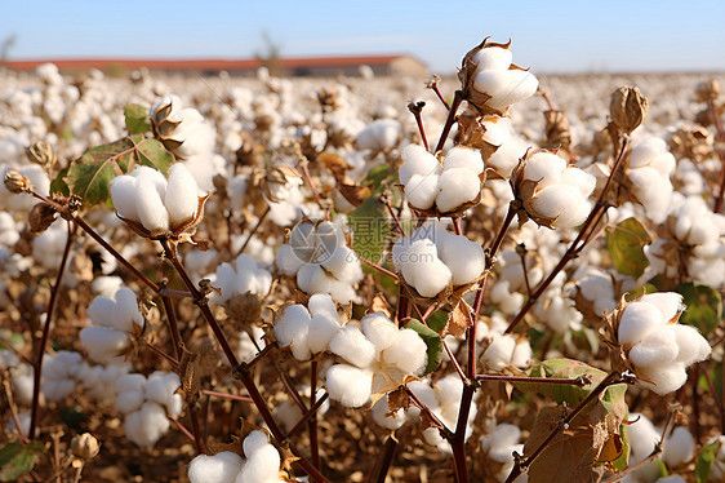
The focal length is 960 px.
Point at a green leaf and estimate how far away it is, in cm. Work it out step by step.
Location: (114, 165)
Edge pixels: (69, 185), (163, 145)
Size in pixels = sqrt((163 - 69)^2 + (185 - 145)^2) = 102 px
Physical size ≈ 7.0 cm
Distance from the camera = focal length * physical size / size in pixels = 960 * 7.0 / 102 = 65.9 cm
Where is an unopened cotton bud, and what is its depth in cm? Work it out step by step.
Location: (628, 109)
Edge pixels: (627, 133), (628, 87)
Size in pixels = sqrt((628 - 627)^2 + (133 - 87)^2) = 46 px
Physical size ≈ 3.2 cm
Distance from the camera = focal length * physical size / size in pixels = 960 * 3.2 / 46 = 66.8 cm
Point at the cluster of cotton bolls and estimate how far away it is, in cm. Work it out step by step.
Location: (354, 345)
Edge pixels: (278, 320), (419, 373)
Size in pixels = sqrt((419 - 278)^2 + (373 - 320)^2) = 151 px
Physical size ≈ 8.0 cm
Distance from the camera = focal length * physical size / size in pixels = 960 * 8.0 / 151 = 50.9 cm
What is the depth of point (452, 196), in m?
0.52
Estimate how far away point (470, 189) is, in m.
0.51
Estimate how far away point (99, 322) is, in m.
0.67
